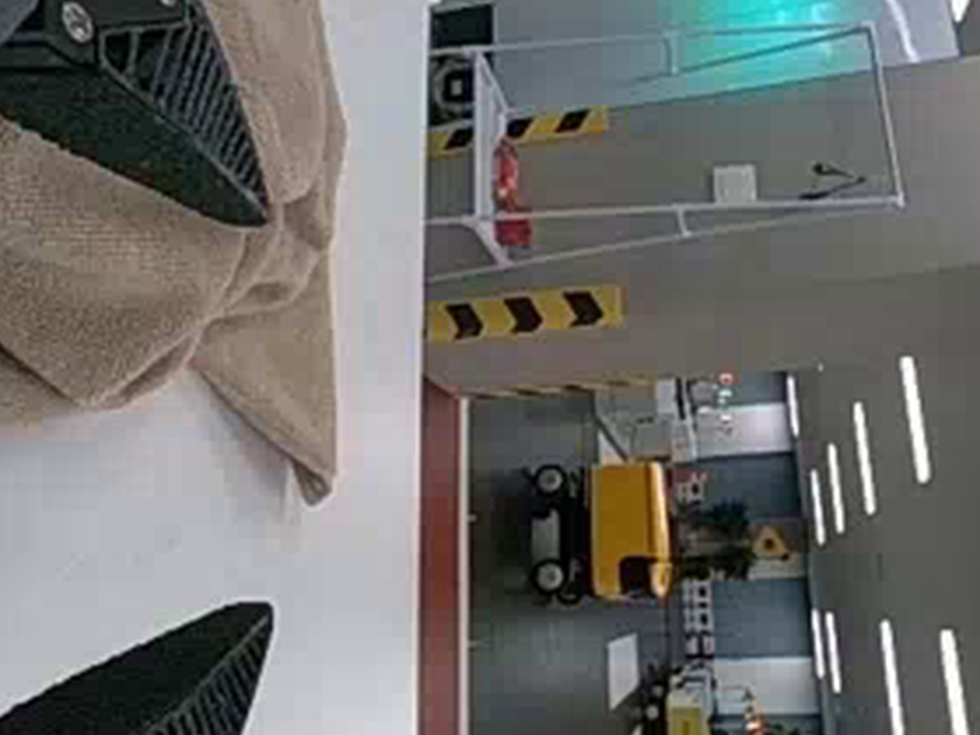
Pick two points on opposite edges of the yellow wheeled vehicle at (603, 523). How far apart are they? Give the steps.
True span ≈ 70.9 cm
Endpoints: (603, 467), (603, 596)
Span in the image = 596 - 467 = 129 px
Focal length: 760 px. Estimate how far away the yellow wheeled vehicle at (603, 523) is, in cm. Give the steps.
Distance = focal length * true span / span in the image = 760 * 70.9 / 129 = 417.7 cm
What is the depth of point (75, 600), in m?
0.299
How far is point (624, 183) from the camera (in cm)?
236.3
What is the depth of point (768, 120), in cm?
229.4
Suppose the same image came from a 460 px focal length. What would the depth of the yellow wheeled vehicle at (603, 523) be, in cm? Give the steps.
Distance = focal length * true span / span in the image = 460 * 70.9 / 129 = 252.8 cm
